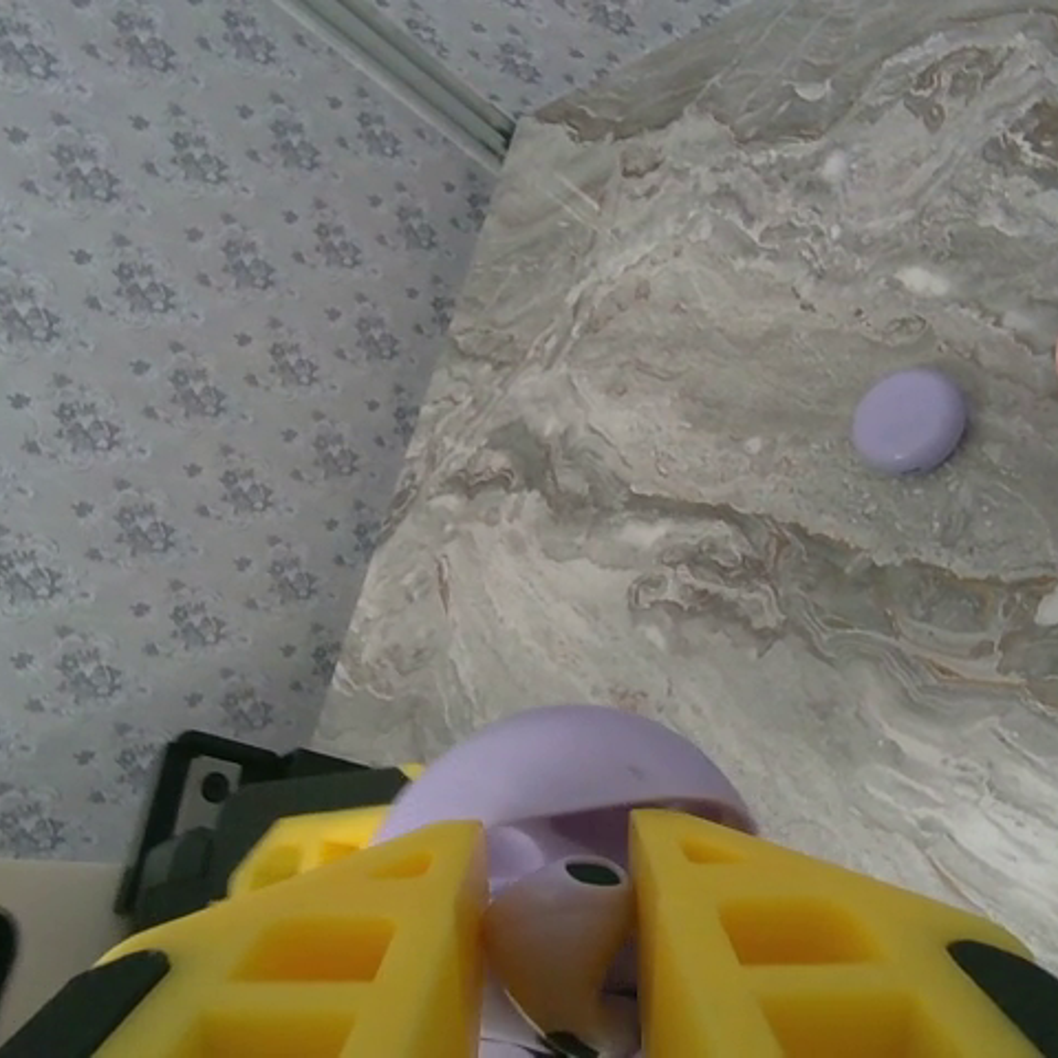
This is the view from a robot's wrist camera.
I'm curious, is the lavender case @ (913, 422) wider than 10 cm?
No.
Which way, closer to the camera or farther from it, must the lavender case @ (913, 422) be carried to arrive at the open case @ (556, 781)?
Closer.
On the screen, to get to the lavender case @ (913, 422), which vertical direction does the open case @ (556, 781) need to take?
Up.
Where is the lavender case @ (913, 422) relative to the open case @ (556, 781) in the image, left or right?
Right.
